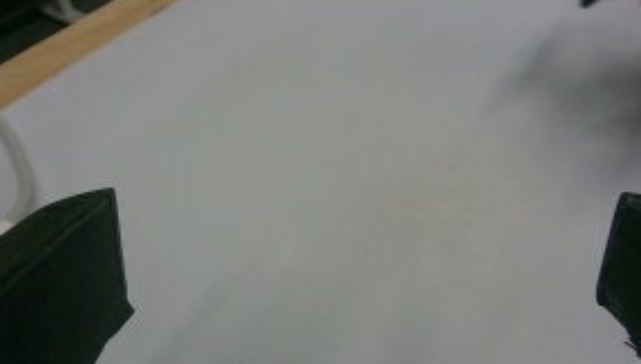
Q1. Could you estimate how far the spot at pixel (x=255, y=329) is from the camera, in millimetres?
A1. 243 millimetres from the camera.

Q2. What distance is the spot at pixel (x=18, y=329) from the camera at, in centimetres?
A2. 6.2 centimetres from the camera.

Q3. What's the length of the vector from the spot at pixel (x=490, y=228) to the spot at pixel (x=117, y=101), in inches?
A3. It comes to 11.5 inches.

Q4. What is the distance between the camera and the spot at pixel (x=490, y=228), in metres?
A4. Somewhere near 0.283 metres.

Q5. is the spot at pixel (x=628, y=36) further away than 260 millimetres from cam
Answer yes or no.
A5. Yes

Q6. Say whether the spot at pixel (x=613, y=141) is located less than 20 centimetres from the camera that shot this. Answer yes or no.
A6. No

